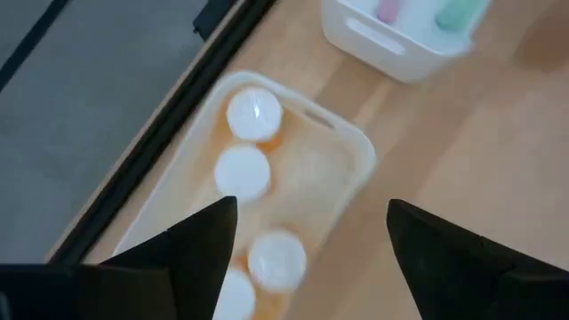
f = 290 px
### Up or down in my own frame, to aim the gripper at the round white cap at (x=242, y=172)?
down

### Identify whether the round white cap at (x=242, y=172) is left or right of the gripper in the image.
left

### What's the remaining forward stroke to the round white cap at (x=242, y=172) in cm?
roughly 11.0 cm

